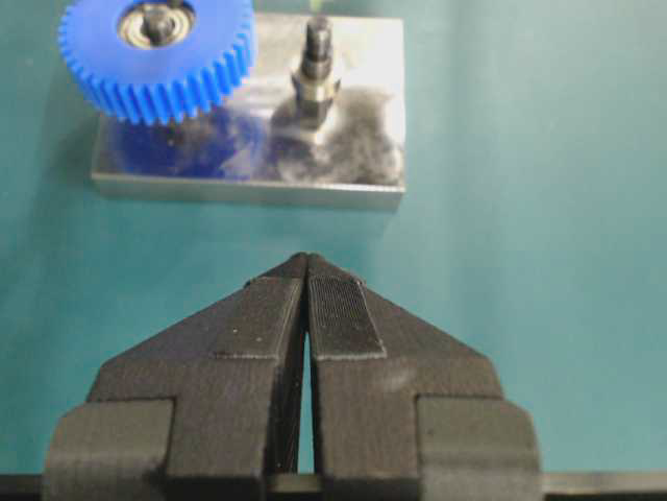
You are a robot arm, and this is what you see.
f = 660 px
quick q: pixel (424, 406) farther from cam than the grey plate seen at (251, 151)? Answer: No.
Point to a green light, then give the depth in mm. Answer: No green light in view, so I can't say.
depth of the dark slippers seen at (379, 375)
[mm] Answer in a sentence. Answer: I don't see the dark slippers anywhere in the frame.
